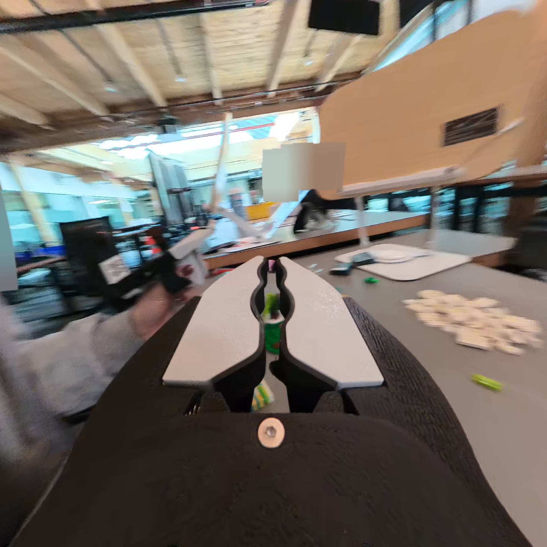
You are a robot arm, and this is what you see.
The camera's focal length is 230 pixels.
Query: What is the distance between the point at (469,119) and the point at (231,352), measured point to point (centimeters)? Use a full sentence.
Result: The distance of the point at (469,119) from the point at (231,352) is about 51.6 cm.
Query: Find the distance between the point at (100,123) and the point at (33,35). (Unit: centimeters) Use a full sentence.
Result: The real-world distance between the point at (100,123) and the point at (33,35) is approximately 197.0 cm.
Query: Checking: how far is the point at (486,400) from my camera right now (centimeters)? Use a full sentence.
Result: The estimated depth of the point at (486,400) from the camera is 17.9 cm.
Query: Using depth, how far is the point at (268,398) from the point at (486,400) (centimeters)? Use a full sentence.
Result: A string stretched from the point at (268,398) to the point at (486,400) would measure 17.4 cm.
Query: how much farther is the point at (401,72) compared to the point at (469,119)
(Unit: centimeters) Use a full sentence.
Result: Subtracting the depth of the point at (469,119) from that of the point at (401,72) gives 5.6 cm.
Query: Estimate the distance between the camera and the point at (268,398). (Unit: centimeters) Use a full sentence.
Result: Seen from the camera, the point at (268,398) lies at a depth of 20.8 cm.
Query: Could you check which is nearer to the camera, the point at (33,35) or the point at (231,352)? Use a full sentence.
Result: For the point at (33,35) versus the point at (231,352), closer to the camera is the point at (231,352).
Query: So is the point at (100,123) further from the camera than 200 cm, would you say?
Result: yep
